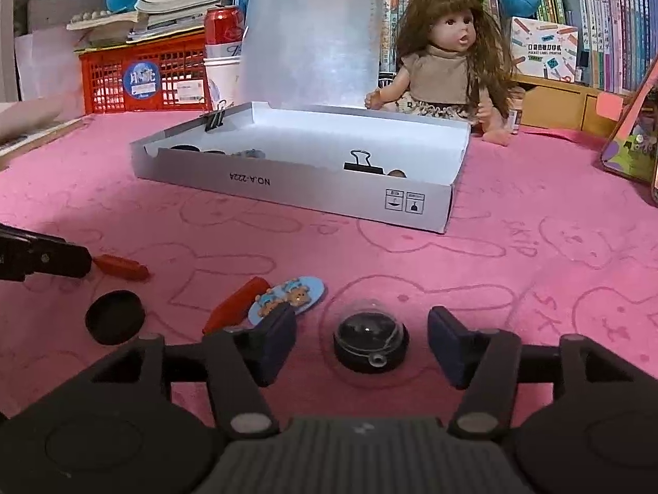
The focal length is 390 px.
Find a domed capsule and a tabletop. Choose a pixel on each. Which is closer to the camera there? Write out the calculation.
Domed capsule: at (368, 342), depth: about 15.6 cm
Tabletop: at (552, 251), depth: about 24.9 cm
Depths: 15.6 < 24.9
Closer: domed capsule
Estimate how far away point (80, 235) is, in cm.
23.6
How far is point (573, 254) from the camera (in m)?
0.25
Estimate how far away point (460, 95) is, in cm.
52.0
